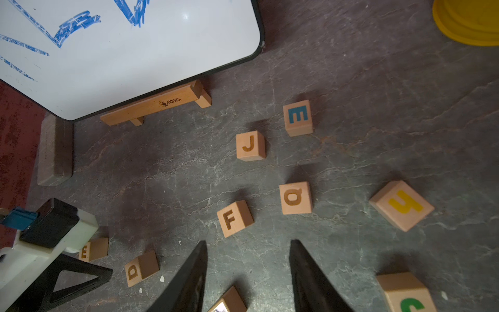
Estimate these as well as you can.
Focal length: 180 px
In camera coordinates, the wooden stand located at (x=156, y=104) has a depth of two hundred fifty-two millimetres.
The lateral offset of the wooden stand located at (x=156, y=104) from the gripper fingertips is one hundred thirty-two millimetres left.
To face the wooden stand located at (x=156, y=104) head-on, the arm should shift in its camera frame up.
